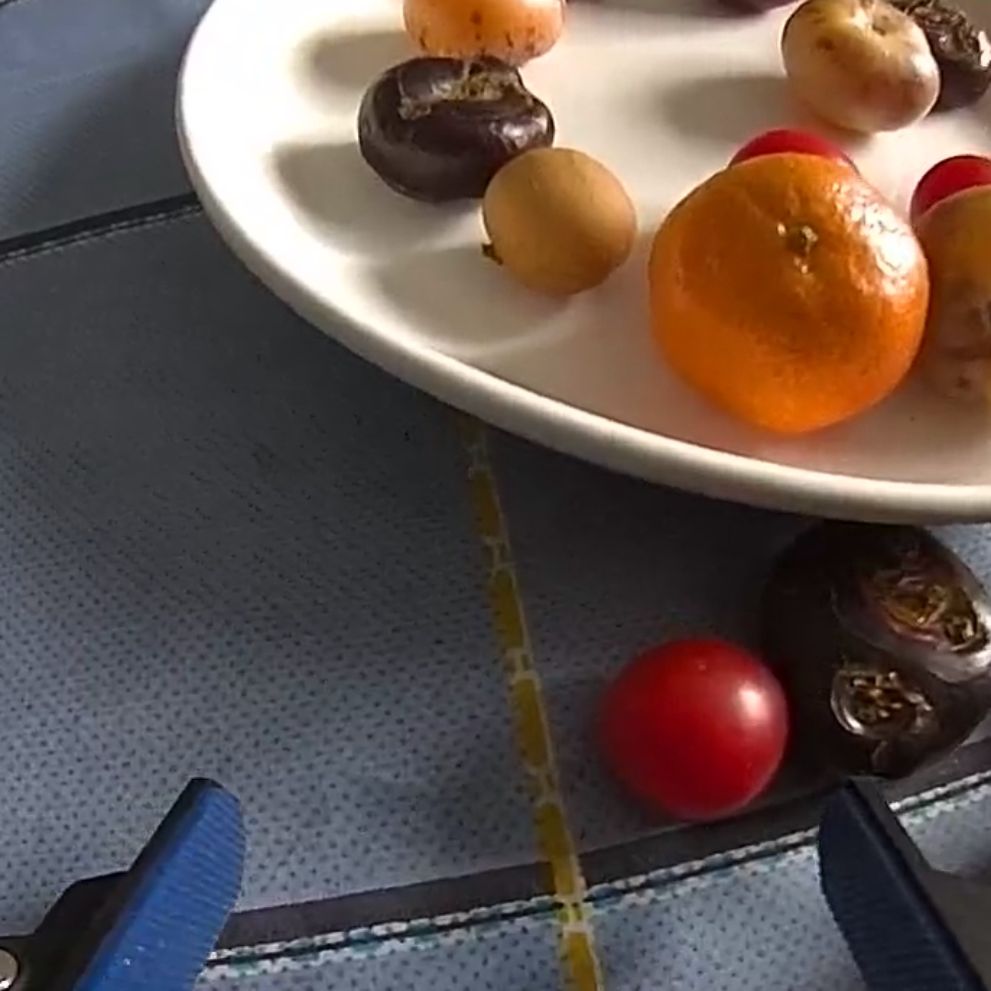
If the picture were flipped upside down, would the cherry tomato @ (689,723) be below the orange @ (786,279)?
no
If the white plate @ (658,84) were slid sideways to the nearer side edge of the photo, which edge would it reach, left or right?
right
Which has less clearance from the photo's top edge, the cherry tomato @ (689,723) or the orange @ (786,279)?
the orange
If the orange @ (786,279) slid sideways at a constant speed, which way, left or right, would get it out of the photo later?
left
